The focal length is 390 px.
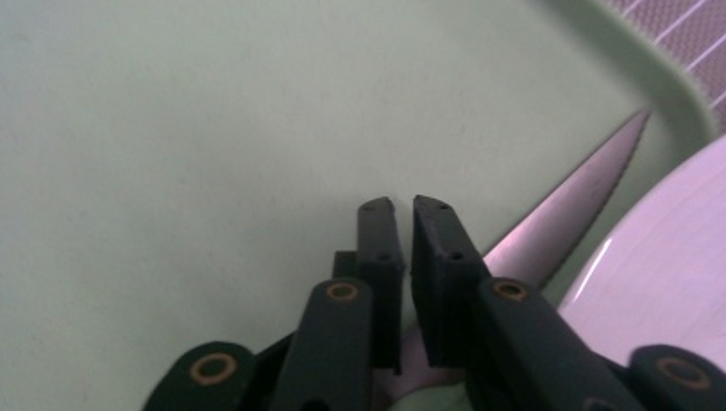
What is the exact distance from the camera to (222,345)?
61 mm

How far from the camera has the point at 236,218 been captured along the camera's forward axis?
12.6cm

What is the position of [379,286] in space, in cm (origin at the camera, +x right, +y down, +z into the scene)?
(0.3, 1.6, 7.5)

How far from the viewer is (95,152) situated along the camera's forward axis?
13.3 centimetres

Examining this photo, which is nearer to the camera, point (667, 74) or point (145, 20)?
point (667, 74)

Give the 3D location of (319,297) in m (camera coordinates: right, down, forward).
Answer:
(-0.008, 0.016, 0.069)

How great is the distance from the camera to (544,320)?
6.2 cm

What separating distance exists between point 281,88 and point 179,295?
76 millimetres

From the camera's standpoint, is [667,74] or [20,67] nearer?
[667,74]

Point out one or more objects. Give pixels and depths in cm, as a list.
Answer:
- tray [210,127]: 13.0 cm
- serrated blade [567,215]: 11.6 cm

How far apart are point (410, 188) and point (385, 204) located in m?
0.028

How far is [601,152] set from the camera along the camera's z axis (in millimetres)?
116

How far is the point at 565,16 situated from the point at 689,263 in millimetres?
80

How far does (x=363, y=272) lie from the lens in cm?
7.5

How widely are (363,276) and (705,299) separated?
7.7 centimetres

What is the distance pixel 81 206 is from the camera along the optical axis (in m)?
0.132

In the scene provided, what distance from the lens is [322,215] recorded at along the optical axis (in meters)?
0.124
